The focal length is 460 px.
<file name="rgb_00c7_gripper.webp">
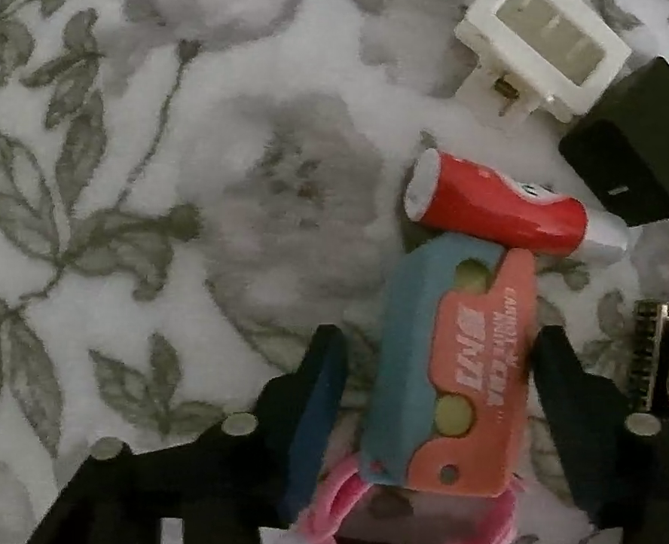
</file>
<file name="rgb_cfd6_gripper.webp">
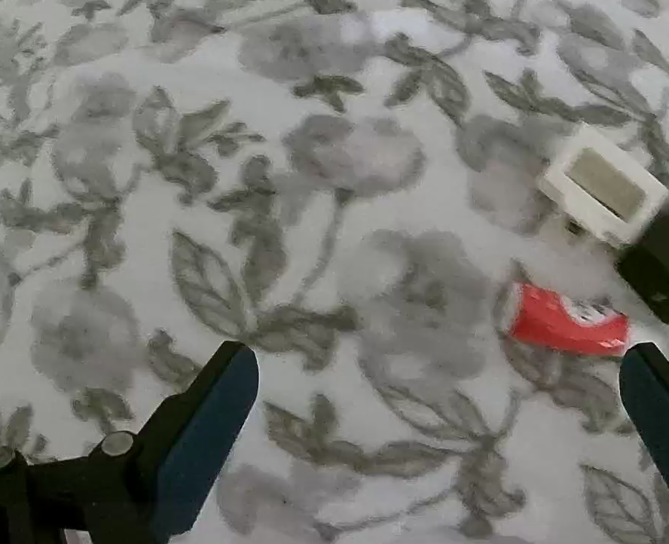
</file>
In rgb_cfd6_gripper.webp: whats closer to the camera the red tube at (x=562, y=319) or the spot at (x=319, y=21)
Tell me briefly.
The red tube at (x=562, y=319) sits closer.

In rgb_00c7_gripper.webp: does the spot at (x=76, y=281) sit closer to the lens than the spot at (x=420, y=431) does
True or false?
False

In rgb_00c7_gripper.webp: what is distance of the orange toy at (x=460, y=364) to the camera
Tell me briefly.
Close to 110 millimeters.

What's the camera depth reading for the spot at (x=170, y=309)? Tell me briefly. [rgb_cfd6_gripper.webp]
Close to 206 millimeters.

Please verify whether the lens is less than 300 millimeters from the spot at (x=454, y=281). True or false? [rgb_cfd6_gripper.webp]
True

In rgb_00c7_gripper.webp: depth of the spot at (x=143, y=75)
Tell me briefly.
I'd say 132 millimeters.

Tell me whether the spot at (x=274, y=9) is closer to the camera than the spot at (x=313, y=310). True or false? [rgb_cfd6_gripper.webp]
False

